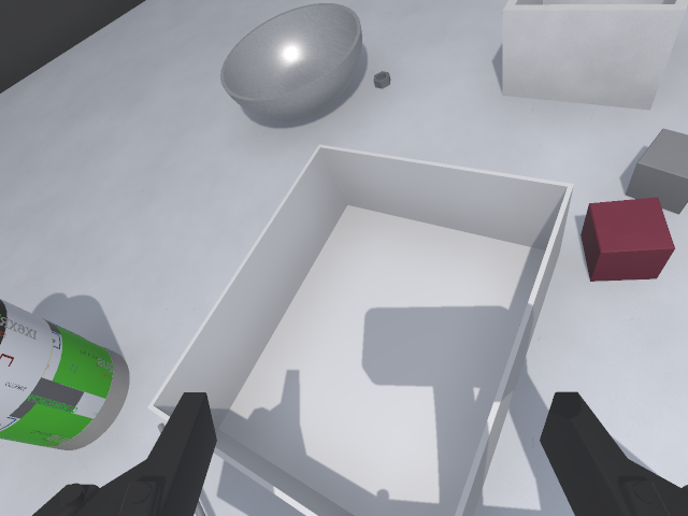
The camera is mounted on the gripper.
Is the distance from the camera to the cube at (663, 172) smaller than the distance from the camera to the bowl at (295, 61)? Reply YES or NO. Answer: YES.
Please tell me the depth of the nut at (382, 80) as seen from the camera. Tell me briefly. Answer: It's 355 mm away.
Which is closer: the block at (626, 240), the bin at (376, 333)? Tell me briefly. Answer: The closer one is the block.
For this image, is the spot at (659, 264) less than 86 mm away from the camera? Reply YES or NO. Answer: NO.
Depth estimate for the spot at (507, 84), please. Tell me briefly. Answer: Estimated at 303 mm.
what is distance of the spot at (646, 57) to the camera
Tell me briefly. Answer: It's roughly 244 mm from the lens.
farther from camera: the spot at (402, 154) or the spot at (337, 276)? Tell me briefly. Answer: The spot at (402, 154) is farther.
